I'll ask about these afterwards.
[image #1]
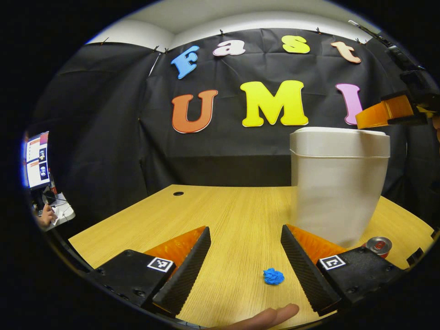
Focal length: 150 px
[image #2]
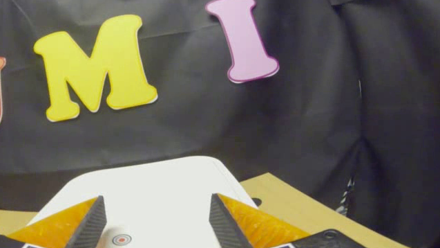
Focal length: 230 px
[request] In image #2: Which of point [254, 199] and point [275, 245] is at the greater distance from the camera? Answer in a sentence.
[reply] Point [254, 199], it's more distant.
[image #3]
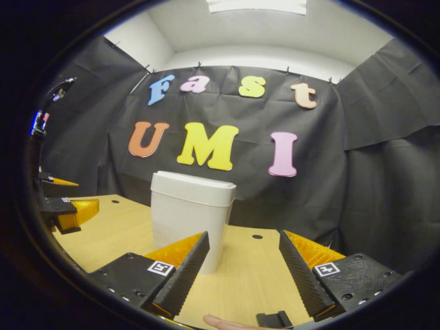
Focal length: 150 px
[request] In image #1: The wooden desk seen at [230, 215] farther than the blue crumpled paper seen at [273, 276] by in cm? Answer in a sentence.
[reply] The wooden desk seen at [230, 215] is farther by 28 cm.
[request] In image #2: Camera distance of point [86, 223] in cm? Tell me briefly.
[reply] About 10 cm.
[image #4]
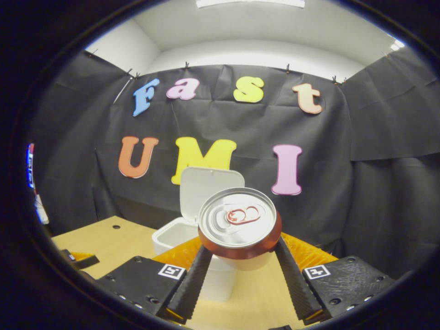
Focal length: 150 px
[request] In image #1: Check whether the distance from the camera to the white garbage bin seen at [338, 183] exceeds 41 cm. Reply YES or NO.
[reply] NO.
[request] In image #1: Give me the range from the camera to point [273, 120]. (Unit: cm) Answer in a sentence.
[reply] The camera is 66 cm from point [273, 120].
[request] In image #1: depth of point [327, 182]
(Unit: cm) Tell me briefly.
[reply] Maybe 18 cm.
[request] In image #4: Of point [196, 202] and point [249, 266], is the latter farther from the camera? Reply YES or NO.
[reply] NO.
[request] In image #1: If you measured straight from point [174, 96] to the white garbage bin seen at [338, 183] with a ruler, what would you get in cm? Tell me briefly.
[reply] Roughly 92 cm in a straight line.
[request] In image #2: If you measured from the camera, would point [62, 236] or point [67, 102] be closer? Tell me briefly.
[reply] Going with point [62, 236].
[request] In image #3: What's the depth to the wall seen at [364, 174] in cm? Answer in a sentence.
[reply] It's 49 cm away.
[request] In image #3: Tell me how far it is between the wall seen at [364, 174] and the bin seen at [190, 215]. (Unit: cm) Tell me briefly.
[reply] approx 86 cm
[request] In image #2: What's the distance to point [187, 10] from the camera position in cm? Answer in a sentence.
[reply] It's roughly 58 cm from the lens.
